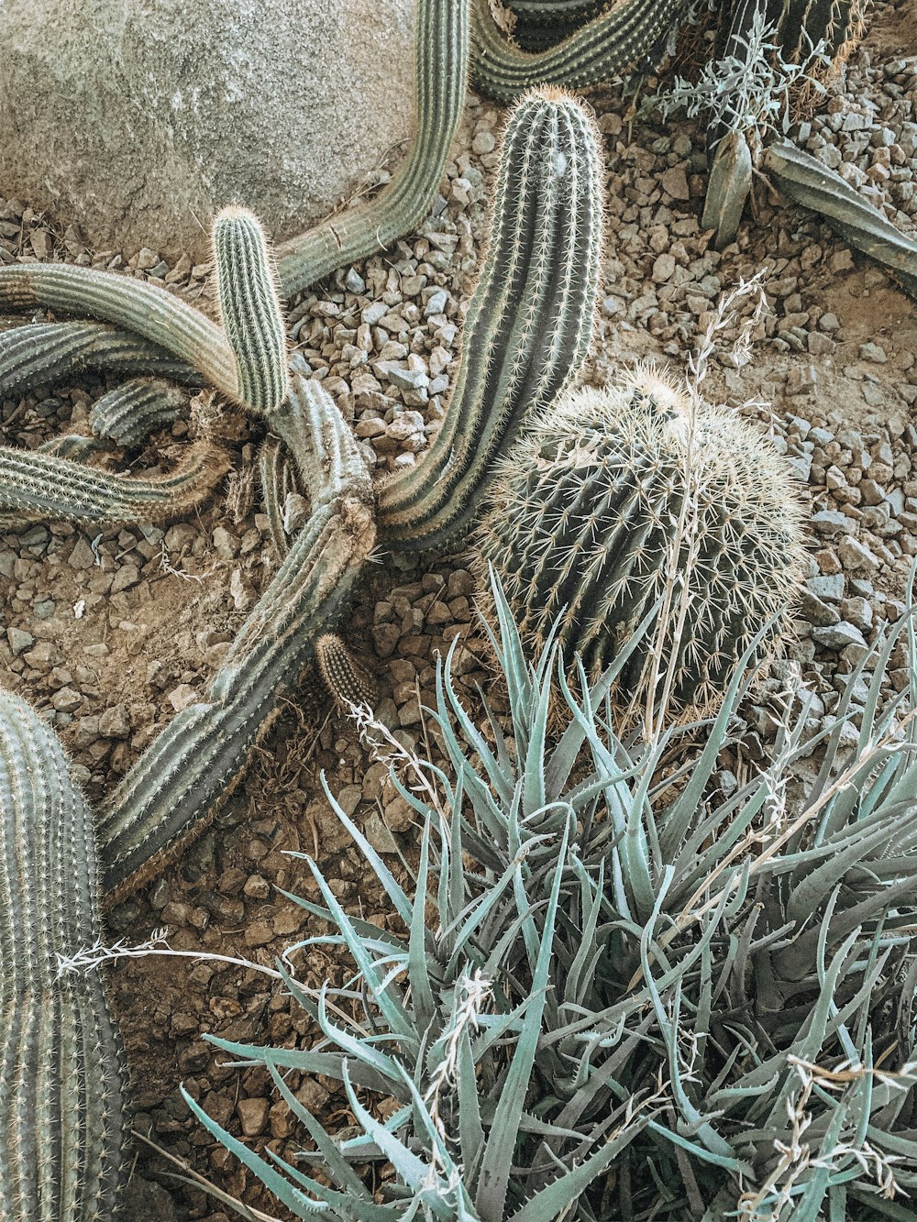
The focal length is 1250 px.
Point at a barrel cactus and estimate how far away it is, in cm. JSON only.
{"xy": [646, 535], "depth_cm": 105.6}
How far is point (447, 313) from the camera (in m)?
1.57
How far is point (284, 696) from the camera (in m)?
1.23
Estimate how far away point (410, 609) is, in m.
1.32
